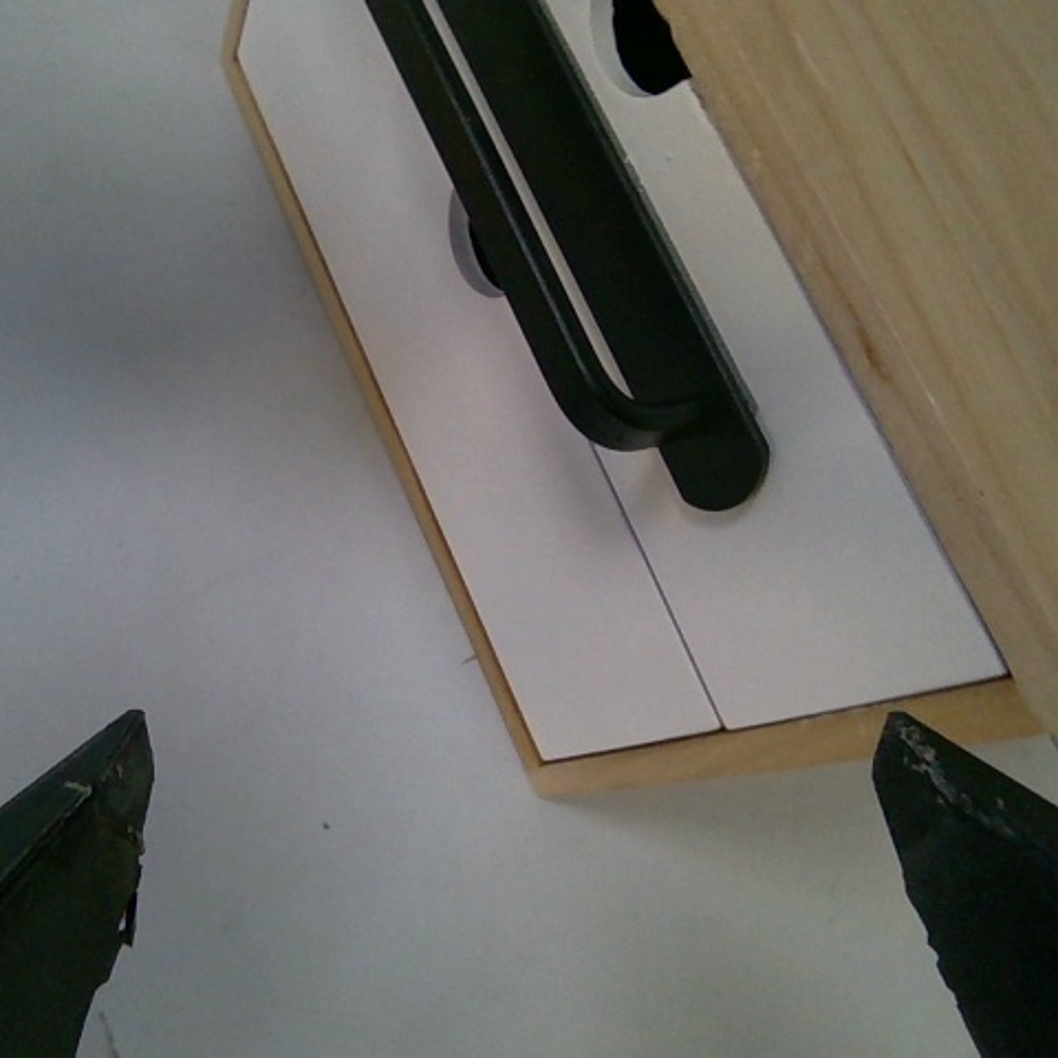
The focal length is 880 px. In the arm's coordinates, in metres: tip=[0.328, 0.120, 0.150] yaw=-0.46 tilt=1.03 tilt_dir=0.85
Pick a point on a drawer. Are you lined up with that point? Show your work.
Drawer: pixel (847, 552)
Spot straight below the gripper: (170, 877)
Gap right in the picture ≈ 0.102 m
Gap up in the picture ≈ 0.056 m
Picture right, in the arm's axes = (cos(yaw), sin(yaw)) = (cos(-0.46), sin(-0.46)) = (0.896, -0.444)
Picture up, in the arm's axes = (-sin(yaw), cos(yaw)) = (0.444, 0.896)
Move = gap right · picture right + gap up · picture up = 0.102 · (0.896, -0.444) + 0.056 · (0.444, 0.896) = (0.116, 0.005) m
Goal = tip + move = (0.328, 0.120) + (0.116, 0.005) = (0.444, 0.125) m
Distance to move = √(0.116² + 0.005²) = 0.116 m
Lined up (within 0.02 m)? 0.116 ≥ 0.02, so no
